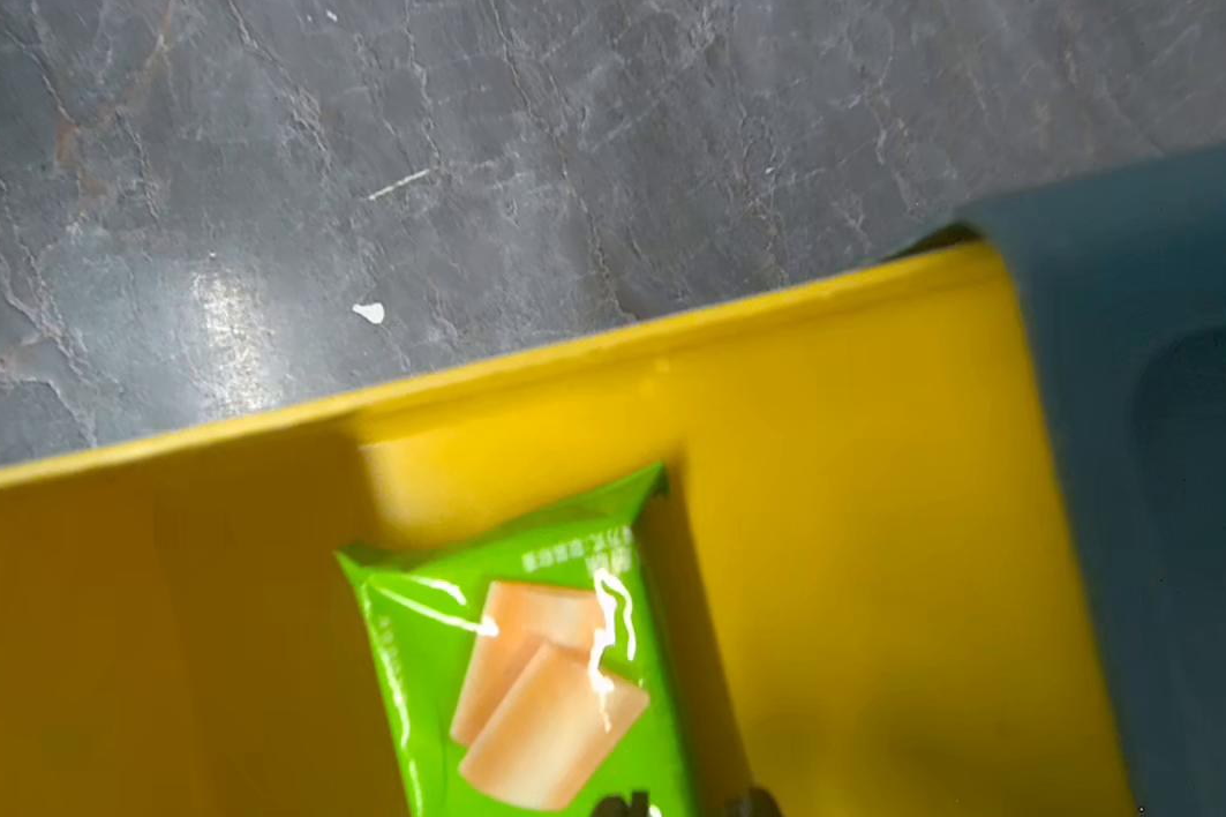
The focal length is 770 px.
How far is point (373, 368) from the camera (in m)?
0.274
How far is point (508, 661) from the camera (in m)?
0.115
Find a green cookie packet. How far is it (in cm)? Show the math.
Pixel: (510, 626)
Opposite edges: (405, 786), (678, 729)
Span in the image = √((678 − 405)² + (786 − 729)²) = 279 px
Physical span ≈ 4.1 cm
Distance = focal length × physical span / span in the image = 770 × 4.1 / 279 = 11.3 cm
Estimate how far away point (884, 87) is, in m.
0.293
